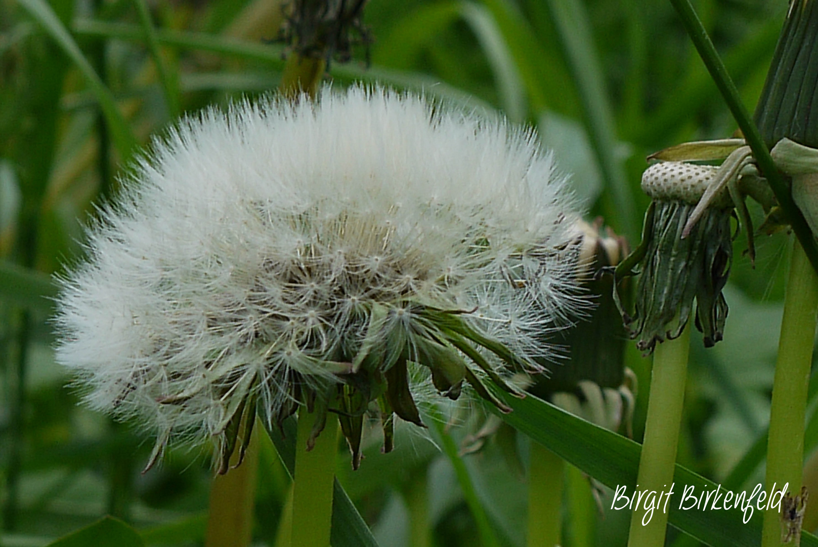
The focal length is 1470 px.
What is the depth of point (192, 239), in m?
0.123
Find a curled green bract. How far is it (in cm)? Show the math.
Pixel: (678, 274)
Endpoints: (652, 350), (694, 205)
Size in pixels = sqrt((694 - 652)**2 + (350 - 205)**2) = 151 px
Physical size ~ 1.2 cm
Distance = focal length * physical size / size in pixels = 1470 * 1.2 / 151 = 11.7 cm
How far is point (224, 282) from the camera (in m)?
0.121
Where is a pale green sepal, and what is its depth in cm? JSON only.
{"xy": [698, 151], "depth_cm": 11.8}
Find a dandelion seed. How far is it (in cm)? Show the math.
Pixel: (317, 265)
Endpoints: (55, 322), (571, 211)
Size in pixels = sqrt((571 - 55)**2 + (322 - 211)**2) = 528 px
Physical size ~ 4.4 cm
Distance = focal length * physical size / size in pixels = 1470 * 4.4 / 528 = 12.3 cm
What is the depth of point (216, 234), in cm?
12.2
